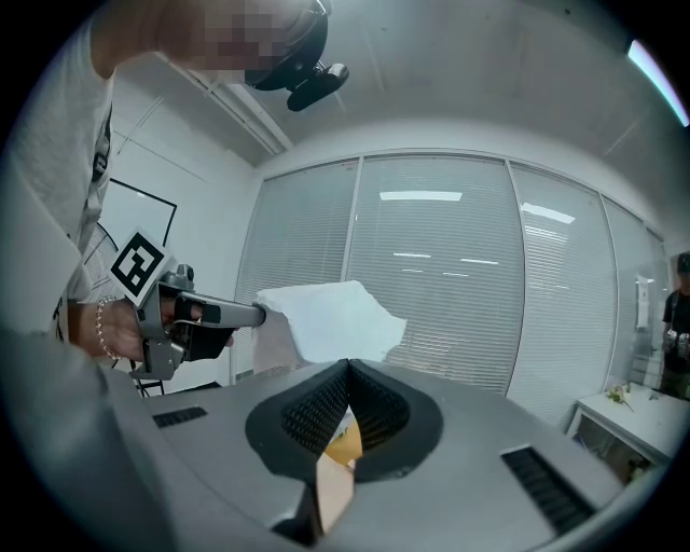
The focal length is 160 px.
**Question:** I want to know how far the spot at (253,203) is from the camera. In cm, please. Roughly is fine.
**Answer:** The spot at (253,203) sits about 154 cm away.

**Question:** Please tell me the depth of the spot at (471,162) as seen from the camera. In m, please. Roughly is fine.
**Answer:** Estimated at 0.88 m.

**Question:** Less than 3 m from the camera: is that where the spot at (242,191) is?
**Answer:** yep

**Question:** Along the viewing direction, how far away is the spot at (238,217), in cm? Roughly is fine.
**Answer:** Approximately 159 cm.

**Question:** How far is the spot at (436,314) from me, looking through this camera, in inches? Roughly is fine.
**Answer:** 33 in or so.

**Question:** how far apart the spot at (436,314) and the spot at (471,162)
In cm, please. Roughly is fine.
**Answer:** That's roughly 115 cm.

